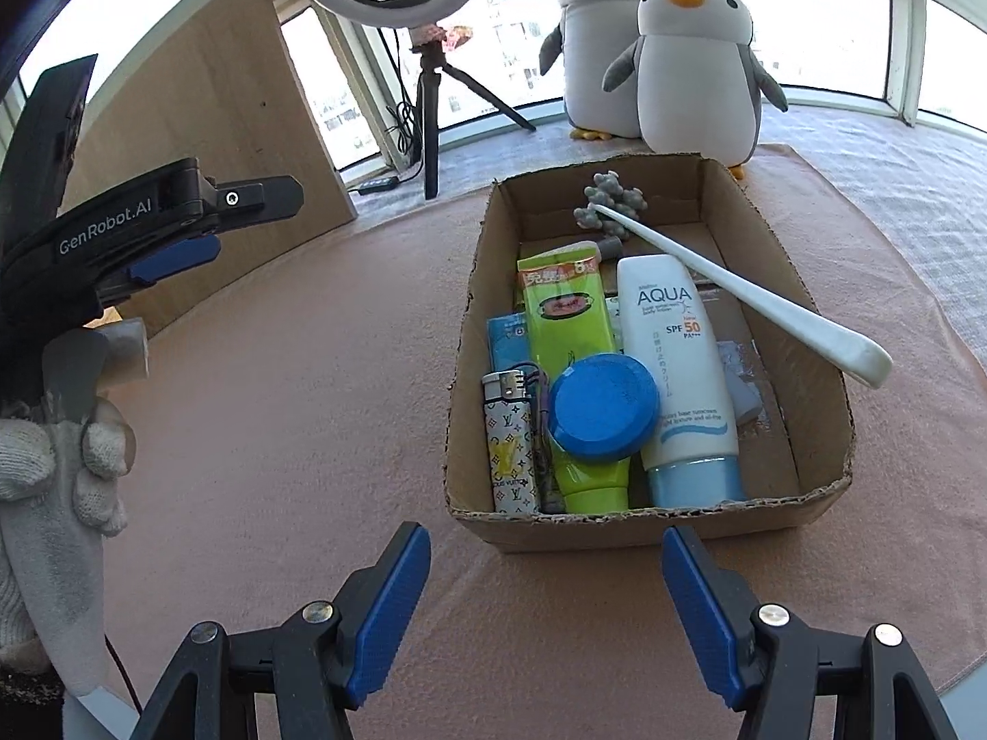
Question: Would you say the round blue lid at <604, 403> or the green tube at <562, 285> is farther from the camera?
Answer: I'd go with the green tube.

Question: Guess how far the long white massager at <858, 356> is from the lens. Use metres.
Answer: Its depth is about 0.128 metres.

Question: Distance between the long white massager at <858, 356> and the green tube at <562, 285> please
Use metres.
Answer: The distance is about 0.151 metres.

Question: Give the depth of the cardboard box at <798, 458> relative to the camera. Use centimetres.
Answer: I'd say 18.6 centimetres.

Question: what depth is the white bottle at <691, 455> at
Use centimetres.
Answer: The depth is 17.1 centimetres.

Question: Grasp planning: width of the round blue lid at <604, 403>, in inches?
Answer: It measures about 1.8 inches.

